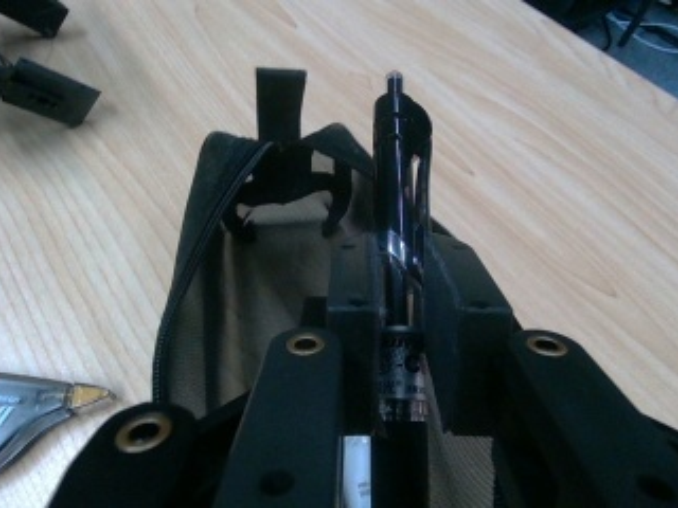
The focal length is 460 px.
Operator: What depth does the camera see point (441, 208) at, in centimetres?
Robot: Maybe 24.7 centimetres.
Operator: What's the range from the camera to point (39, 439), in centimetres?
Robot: About 16.8 centimetres.
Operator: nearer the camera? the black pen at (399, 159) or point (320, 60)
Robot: Should be the black pen at (399, 159).
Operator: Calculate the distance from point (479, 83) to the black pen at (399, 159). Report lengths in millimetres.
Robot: Best guess: 226 millimetres.
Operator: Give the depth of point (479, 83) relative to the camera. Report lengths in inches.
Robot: The camera is 12.4 inches from point (479, 83).
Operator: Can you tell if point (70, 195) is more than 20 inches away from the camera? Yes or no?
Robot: No
